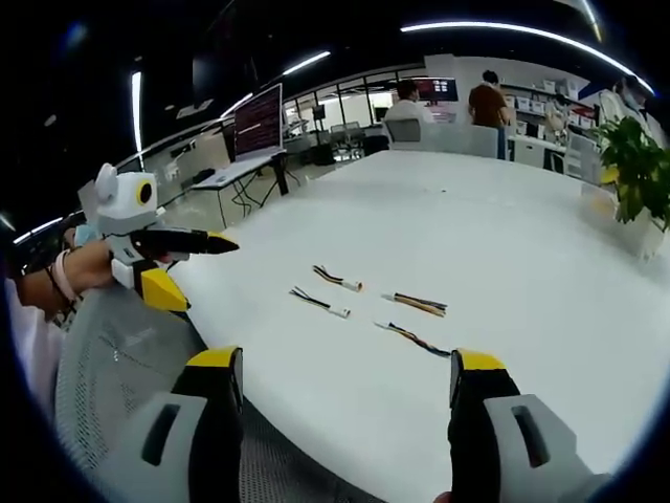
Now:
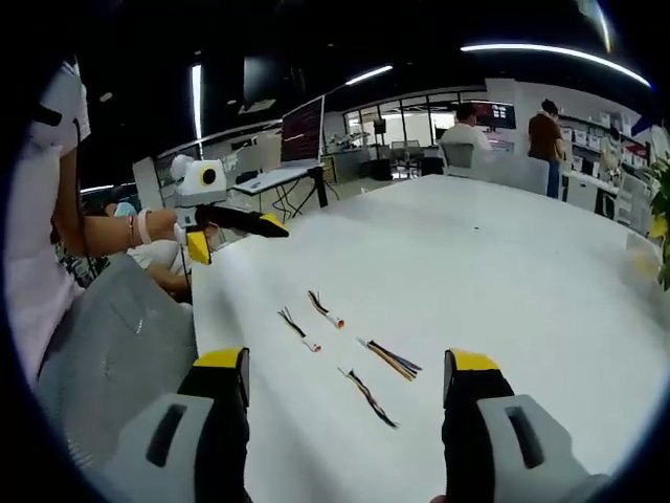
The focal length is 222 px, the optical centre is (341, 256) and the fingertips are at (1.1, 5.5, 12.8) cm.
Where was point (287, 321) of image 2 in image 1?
[302, 297]
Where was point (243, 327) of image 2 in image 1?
[256, 313]
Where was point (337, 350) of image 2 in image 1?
[367, 310]
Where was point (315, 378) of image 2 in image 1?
[356, 339]
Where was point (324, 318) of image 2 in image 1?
[339, 286]
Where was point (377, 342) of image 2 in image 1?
[400, 293]
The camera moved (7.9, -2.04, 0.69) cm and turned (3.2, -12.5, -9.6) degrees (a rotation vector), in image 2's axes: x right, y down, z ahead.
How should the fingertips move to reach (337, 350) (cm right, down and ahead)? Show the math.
In image 1: (367, 310)
Lens distortion: small
Corrected for the turn = (367, 310) rotated by (-3.2, 12.5, 9.6) degrees = (408, 334)
Parallax in x = 408 - 337 = 71 px
Pixels from centre = 408 - 341 = 67 px
Depth = (focal length × move right - pixels from centre × move ahead) / parallax = (222 × 7.9 - 67 × 0.69) / 71 = (1753.8 - 46.23) / 71 = 1707.57 / 71 = 24.1 cm
Right of the camera ≈ -0.5 cm
Down from the camera ≈ 10.9 cm
From the fingertips = (right, down, depth) - fingertips = (-0.5, 10.9, 24.1) - (1.1, 5.5, 12.8) = (-1.6, 5.4, 11.3) cm
If I closed now, would that point be between the fingertips? no
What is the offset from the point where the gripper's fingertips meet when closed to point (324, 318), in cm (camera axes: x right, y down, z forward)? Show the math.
In image 1: (339, 286)
Lens distortion: small
Corrected for the turn = (339, 286) rotated by (-3.2, 12.5, 9.6) degrees = (382, 303)
Parallax in x = 382 - 324 = 58 px
Pixels from centre = 382 - 341 = 41 px
Depth = (focal length × move right - pixels from centre × move ahead) / parallax = (222 × 7.9 - 41 × 0.69) / 58 = (1753.8 - 28.29) / 58 = 1725.51 / 58 = 29.8 cm
Right of the camera ≈ -2.4 cm
Down from the camera ≈ 8.5 cm
From the fingertips = (right, down, depth) - fingertips = (-2.4, 8.5, 29.8) - (1.1, 5.5, 12.8) = (-3.5, 3.0, 17.0) cm
If I closed now, would that point be between the fingertips? no
